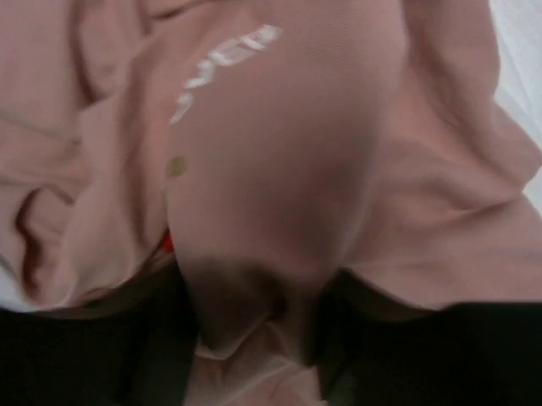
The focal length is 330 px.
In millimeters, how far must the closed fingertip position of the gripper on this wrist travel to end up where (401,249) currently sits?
65

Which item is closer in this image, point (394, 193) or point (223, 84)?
point (223, 84)

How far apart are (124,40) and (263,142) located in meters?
0.08

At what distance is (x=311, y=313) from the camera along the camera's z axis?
119mm

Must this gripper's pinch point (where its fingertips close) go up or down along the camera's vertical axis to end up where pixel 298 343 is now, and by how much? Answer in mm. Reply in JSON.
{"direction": "down", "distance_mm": 33}

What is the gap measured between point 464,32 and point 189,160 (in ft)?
0.42

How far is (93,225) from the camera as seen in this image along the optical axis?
5.54 inches

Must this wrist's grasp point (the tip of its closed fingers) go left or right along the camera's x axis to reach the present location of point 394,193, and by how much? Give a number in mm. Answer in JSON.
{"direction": "right", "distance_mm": 61}

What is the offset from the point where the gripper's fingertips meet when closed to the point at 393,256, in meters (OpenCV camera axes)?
(0.062, 0.005, 0.000)

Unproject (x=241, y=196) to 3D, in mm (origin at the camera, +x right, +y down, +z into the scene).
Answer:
(-10, -4, 115)

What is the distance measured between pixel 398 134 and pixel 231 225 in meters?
0.08

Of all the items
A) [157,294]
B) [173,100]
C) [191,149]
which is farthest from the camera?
[173,100]

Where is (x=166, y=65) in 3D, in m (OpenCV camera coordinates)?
(-0.045, -0.061, 0.142)

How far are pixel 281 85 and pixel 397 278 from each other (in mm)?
97

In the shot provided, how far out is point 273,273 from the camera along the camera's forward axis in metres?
0.12

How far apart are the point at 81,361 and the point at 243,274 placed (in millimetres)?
58

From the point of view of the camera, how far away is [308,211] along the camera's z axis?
11.9cm

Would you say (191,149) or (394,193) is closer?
(191,149)

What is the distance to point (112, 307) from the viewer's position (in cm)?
7.7

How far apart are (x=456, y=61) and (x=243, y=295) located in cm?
13.1

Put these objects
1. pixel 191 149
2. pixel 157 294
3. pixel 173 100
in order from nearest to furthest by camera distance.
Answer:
pixel 157 294
pixel 191 149
pixel 173 100

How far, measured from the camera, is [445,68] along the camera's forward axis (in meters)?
0.14

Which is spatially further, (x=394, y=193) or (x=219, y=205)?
(x=394, y=193)

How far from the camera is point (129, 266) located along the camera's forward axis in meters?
0.14

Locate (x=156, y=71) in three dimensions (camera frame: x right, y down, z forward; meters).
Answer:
(-0.050, -0.059, 0.142)

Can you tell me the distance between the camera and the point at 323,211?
0.396 ft

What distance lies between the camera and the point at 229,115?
116mm
